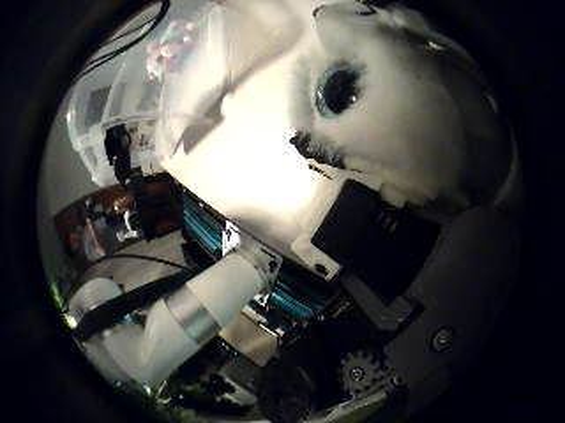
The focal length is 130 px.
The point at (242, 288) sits 194 millimetres from the camera.
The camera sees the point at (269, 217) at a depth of 144 millimetres.
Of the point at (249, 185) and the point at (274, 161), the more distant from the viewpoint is the point at (249, 185).
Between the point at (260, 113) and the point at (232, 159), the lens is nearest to the point at (260, 113).
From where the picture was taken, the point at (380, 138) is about 73 millimetres away.
